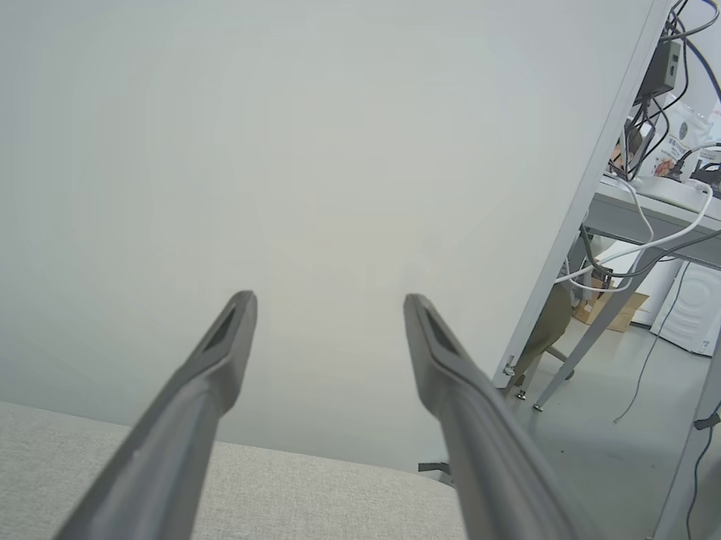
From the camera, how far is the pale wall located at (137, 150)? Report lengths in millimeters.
464 mm
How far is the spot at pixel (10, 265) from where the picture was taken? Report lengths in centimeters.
47.5 cm
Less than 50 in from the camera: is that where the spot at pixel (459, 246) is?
yes
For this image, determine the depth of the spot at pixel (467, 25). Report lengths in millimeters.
484 mm
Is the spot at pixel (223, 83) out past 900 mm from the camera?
no
